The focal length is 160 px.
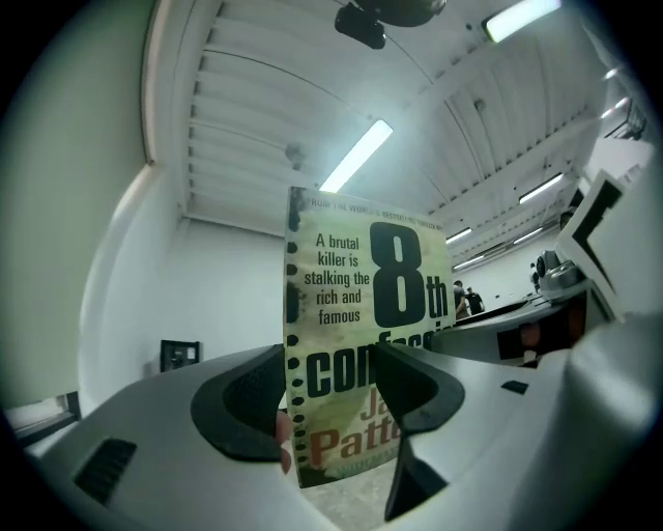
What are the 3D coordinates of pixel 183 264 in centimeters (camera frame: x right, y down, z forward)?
(-175.2, -3.5, 147.2)

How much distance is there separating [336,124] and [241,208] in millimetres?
1681

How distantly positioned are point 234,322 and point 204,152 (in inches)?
79.07

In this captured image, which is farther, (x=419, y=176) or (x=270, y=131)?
(x=419, y=176)

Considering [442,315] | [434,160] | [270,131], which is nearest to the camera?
[442,315]

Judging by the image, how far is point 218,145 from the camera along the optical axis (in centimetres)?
118.6

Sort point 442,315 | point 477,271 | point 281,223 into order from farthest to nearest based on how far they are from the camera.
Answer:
point 477,271, point 281,223, point 442,315

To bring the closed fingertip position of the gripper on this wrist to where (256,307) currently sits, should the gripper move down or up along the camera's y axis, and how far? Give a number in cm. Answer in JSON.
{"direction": "down", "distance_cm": 47.6}

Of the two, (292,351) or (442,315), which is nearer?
(292,351)

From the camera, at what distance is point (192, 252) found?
5.156 feet

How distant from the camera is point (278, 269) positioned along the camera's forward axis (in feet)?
7.632

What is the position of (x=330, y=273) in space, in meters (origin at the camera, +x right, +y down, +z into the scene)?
(0.000, 0.004, 0.102)

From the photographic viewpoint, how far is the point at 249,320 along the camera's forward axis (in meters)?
1.832

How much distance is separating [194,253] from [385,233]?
2281 millimetres

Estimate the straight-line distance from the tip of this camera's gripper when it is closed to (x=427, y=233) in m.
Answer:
0.115

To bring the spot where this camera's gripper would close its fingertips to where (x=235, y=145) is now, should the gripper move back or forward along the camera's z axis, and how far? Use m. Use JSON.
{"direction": "forward", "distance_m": 1.131}

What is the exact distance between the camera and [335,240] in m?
0.106

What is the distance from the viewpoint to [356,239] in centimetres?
10.9

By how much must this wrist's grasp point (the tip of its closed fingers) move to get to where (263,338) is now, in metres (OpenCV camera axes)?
(-0.886, 0.879, 1.763)

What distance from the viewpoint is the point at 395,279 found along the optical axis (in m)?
0.114

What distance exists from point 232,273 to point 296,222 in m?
2.174

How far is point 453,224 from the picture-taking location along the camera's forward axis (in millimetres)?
2924

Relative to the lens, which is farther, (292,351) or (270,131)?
(270,131)

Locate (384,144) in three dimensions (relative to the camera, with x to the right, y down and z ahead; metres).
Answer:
(0.597, -1.355, 1.412)

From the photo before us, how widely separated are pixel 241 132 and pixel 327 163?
3.194 ft

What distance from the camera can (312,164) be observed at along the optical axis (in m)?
1.603

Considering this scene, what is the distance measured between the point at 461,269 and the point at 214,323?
7564mm
